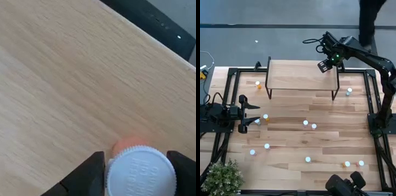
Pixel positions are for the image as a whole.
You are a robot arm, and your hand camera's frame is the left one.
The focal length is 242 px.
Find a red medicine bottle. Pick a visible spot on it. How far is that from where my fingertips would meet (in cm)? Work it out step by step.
Where the fingertips would meet: at (140, 160), depth ≈ 10.9 cm
Red medicine bottle: at (139, 178), depth ≈ 8.6 cm
Ahead = object depth - fingertip depth = 8.6 - 10.9 = -2.3 cm
Right of the fingertips ≈ -0.2 cm
Down from the fingertips ≈ 0.3 cm
Straight-line distance = √(ahead² + right² + down²) = √((-2.3)² + (-0.2)² + 0.3²) = 2.3 cm
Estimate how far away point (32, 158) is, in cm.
14.8
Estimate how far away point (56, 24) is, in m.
0.144
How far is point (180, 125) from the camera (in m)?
0.150
